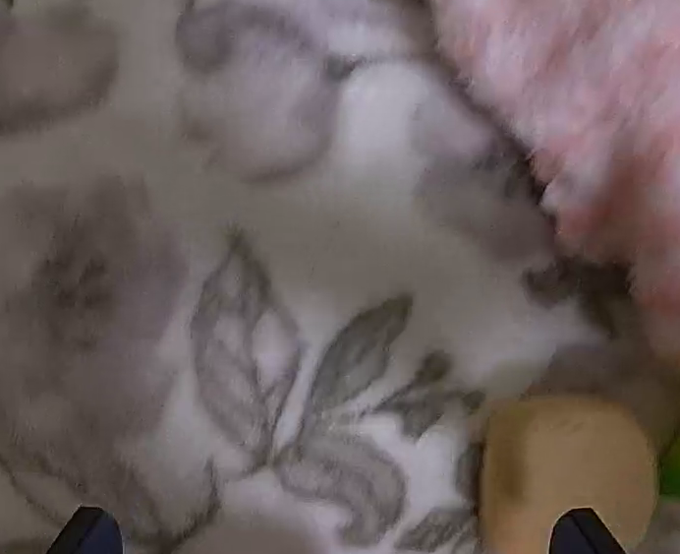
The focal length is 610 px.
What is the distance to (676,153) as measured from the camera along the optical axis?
0.383 ft

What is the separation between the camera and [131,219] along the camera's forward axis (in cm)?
14.7

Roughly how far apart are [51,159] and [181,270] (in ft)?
0.162

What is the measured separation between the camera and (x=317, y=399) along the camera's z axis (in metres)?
0.143

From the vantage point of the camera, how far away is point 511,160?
0.546 ft

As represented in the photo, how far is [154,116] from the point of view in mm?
155

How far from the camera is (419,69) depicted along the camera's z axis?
169 mm

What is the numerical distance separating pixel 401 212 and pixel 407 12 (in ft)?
0.222

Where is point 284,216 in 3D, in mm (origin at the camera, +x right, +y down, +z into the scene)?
(-14, -15, 153)

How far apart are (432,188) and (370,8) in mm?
62

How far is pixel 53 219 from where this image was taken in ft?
0.474

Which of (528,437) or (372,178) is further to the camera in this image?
(372,178)

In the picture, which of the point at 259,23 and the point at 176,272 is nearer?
the point at 176,272

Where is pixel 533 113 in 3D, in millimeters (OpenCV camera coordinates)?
(47, -41, 139)

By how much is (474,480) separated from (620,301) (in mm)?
68

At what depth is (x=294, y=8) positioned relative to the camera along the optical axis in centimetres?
16.9

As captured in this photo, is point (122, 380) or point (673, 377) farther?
point (673, 377)

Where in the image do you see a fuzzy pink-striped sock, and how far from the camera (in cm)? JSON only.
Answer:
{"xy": [650, 110], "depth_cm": 11.8}
